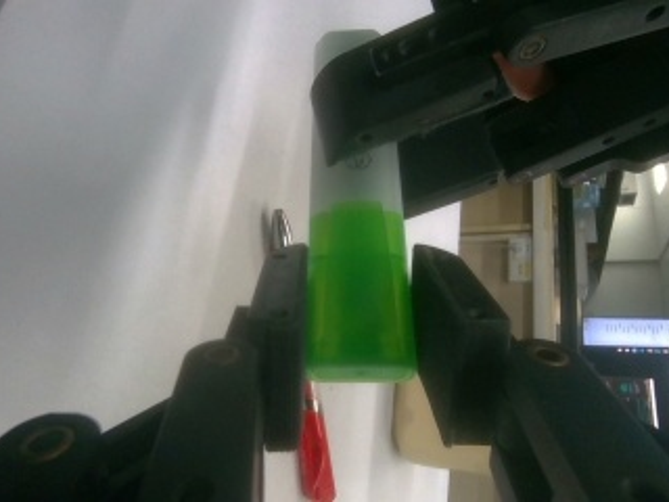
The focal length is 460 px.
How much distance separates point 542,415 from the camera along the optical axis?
0.058 metres

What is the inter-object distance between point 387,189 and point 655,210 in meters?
4.881

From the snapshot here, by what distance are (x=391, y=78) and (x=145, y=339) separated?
0.103 meters

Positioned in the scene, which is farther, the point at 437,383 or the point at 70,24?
the point at 70,24

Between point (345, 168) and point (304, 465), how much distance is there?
6.41 inches

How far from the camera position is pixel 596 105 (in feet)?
0.416

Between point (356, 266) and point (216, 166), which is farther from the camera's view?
point (216, 166)

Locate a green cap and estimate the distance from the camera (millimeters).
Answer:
(358, 304), 81 millimeters

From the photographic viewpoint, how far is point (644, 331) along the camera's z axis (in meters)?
3.821

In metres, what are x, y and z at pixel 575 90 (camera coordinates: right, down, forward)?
(0.068, -0.045, 0.130)

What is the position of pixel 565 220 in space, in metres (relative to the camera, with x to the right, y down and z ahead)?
(0.614, -0.081, 1.227)

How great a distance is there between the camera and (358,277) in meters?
0.083

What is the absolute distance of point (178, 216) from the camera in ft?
0.485

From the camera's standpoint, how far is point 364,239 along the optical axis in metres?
0.086

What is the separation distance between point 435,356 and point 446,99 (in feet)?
0.145

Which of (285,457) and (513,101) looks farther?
(285,457)

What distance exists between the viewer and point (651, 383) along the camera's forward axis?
166.3 cm

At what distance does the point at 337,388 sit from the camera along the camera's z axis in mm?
250
